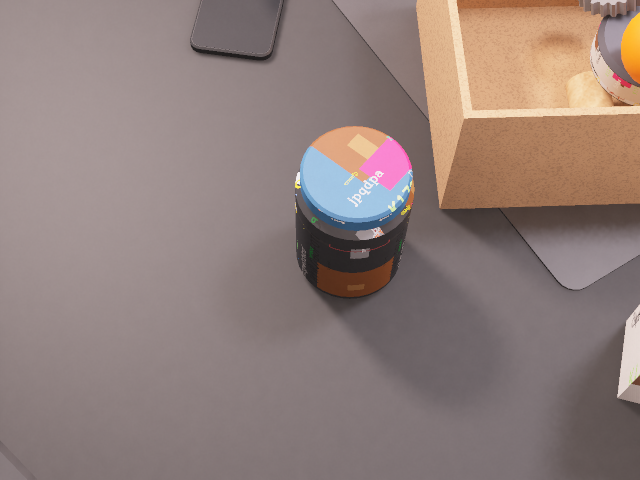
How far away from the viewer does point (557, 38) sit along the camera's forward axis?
0.78 meters

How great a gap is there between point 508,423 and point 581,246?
0.15 m

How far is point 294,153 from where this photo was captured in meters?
0.73

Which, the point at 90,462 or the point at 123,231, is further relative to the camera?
the point at 123,231

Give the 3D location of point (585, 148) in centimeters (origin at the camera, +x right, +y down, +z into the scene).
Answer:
(18.3, -6.3, 63.9)

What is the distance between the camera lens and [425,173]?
2.373ft

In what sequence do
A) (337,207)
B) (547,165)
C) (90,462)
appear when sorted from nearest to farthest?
(337,207), (90,462), (547,165)

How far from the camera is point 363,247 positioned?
0.60 metres

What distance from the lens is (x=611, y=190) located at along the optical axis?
2.271 feet

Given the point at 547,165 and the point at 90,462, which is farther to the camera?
the point at 547,165

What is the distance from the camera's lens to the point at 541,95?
29.66 inches

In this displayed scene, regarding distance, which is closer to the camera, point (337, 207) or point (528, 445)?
point (337, 207)

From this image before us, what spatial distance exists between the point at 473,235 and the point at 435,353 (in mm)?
100

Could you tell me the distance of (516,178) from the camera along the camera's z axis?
67.1cm

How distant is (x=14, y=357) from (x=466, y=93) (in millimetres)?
360

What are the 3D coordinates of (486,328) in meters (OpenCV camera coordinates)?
(0.119, 0.063, 0.664)

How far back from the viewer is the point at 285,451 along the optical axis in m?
0.62

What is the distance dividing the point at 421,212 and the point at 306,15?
212mm

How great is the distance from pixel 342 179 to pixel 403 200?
0.133 ft

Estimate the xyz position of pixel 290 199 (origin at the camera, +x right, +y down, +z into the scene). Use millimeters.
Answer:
(-23, -31, 711)

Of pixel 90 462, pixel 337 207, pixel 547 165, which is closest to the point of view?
pixel 337 207

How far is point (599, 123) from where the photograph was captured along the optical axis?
2.008 feet

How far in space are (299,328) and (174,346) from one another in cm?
8.9
